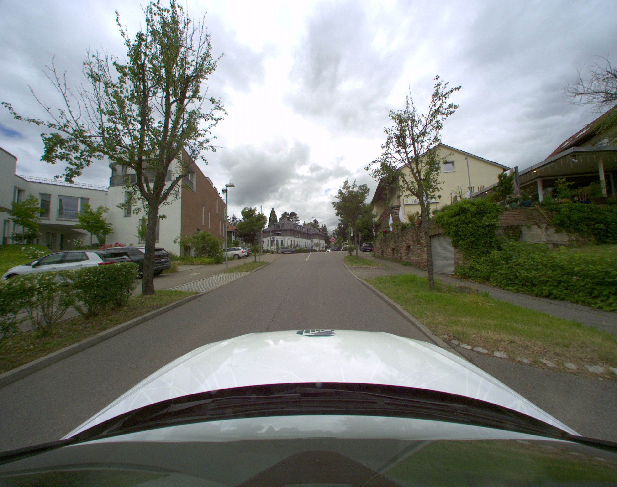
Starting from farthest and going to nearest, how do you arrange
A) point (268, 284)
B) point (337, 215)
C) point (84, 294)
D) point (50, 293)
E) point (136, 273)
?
1. point (337, 215)
2. point (268, 284)
3. point (136, 273)
4. point (84, 294)
5. point (50, 293)

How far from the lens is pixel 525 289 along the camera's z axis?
21.5 feet

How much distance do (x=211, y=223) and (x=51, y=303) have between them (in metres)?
31.8

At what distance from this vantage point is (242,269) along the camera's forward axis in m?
15.0

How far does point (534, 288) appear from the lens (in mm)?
6068

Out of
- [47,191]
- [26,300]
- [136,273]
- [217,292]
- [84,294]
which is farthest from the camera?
[47,191]

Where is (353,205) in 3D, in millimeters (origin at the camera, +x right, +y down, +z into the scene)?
(3220, -2621, 16275)

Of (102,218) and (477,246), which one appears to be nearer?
(477,246)

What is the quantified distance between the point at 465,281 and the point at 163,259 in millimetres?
14194

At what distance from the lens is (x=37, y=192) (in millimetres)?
23398

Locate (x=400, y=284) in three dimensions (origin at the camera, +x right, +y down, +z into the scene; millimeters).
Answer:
(2786, 1228, 6981)

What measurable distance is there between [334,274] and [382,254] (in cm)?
1182

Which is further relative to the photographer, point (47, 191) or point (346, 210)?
point (47, 191)

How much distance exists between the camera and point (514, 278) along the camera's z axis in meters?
7.06

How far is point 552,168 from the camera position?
11.5 meters

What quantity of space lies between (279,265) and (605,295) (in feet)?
51.4

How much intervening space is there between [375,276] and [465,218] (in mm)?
4363

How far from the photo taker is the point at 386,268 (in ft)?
43.6

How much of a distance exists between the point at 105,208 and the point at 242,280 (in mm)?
25614

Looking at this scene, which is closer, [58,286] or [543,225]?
[58,286]

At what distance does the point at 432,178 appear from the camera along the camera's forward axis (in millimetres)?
5917

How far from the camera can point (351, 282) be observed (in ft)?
29.6

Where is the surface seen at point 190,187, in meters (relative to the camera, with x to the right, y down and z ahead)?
(-4.19, -1.97, 8.28)
